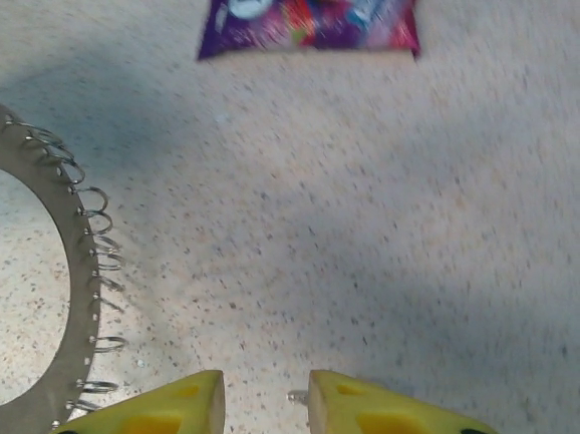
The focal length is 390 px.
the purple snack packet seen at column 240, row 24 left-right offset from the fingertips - left: 2 cm
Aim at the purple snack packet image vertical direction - up
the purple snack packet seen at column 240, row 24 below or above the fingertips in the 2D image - above
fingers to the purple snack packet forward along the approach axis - 26 cm
